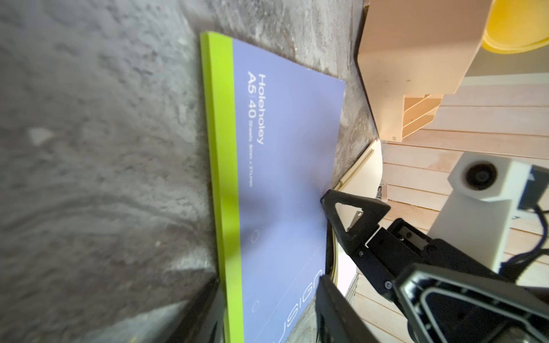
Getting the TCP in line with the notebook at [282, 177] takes 8mm to the right and 31mm up.
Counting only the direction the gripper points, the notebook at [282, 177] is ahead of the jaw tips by 46mm.
